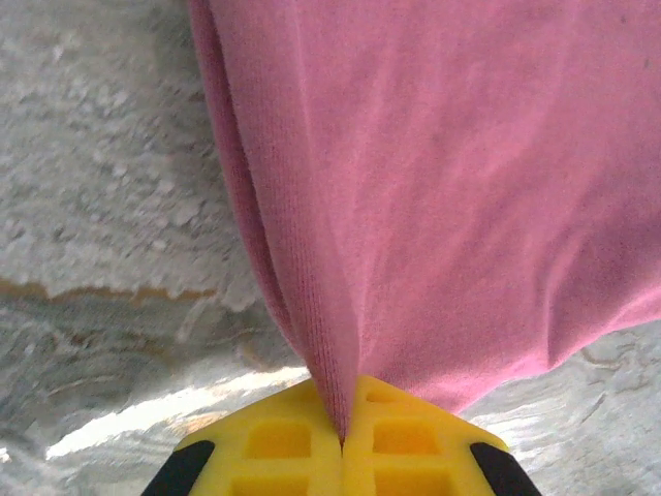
What's the camera depth reading for the cloth seen at 434,186? Answer in centimetres. Just the number. 12.0
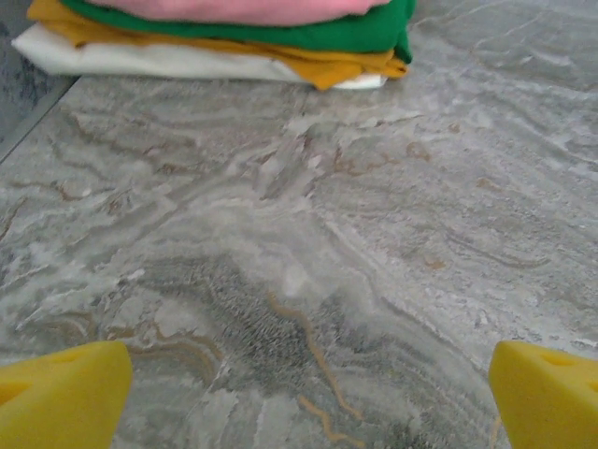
What's the camera depth reading for the t-shirts seen at 234,37? Answer in centimetres. Just the number. 23.1
